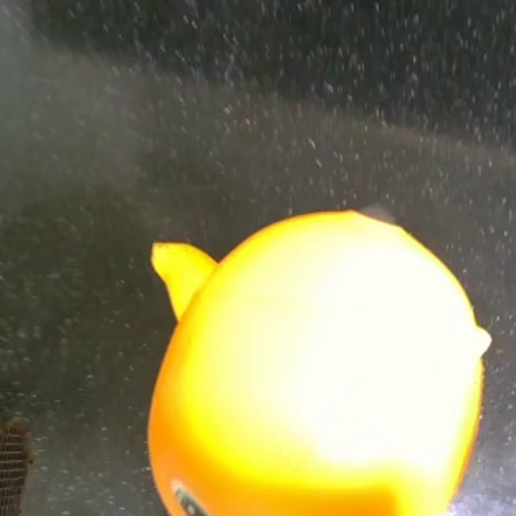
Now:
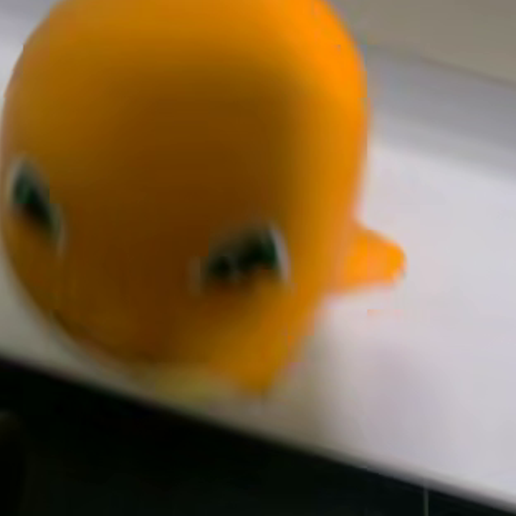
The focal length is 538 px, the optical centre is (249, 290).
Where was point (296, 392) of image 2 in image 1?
out of view
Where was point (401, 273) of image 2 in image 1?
out of view
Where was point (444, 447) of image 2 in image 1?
out of view
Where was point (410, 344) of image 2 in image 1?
out of view
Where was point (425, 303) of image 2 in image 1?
out of view
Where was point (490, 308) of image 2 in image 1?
out of view
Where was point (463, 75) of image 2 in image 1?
out of view
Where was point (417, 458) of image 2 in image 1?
out of view
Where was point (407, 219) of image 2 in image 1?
out of view
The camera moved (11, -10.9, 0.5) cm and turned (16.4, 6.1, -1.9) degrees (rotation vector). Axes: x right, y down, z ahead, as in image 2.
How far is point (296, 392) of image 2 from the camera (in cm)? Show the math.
In image 1: out of view, so can't triangulate
Estimated depth ≈ 18.7 cm
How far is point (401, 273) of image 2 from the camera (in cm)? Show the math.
In image 1: out of view, so can't triangulate
Estimated depth ≈ 21.3 cm
